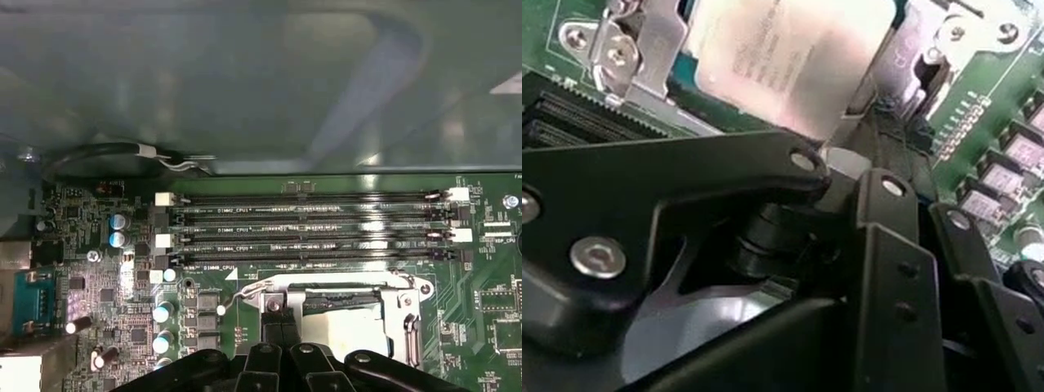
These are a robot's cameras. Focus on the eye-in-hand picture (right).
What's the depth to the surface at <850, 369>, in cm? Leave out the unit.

7.0

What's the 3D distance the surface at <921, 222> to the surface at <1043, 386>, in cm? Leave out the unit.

4.9

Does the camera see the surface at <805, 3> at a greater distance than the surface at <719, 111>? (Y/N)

N

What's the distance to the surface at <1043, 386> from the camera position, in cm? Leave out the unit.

7.8

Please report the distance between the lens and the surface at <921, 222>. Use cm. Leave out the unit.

12.2

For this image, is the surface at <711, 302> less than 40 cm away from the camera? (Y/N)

Y

